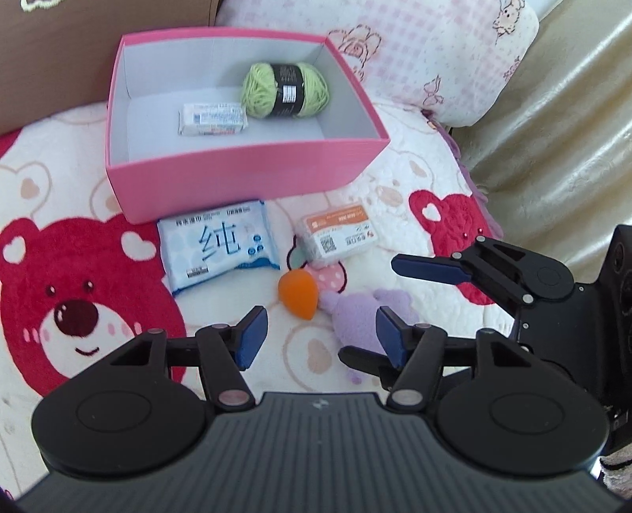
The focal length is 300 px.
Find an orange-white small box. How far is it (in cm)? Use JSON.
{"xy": [340, 236], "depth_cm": 34.2}
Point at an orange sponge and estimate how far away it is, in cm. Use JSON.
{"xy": [298, 296], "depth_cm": 30.1}
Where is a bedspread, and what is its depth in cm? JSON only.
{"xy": [71, 197], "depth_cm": 25.4}
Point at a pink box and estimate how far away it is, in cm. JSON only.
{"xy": [245, 174], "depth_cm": 27.8}
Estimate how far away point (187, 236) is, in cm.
28.8
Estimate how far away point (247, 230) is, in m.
0.310
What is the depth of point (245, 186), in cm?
30.1
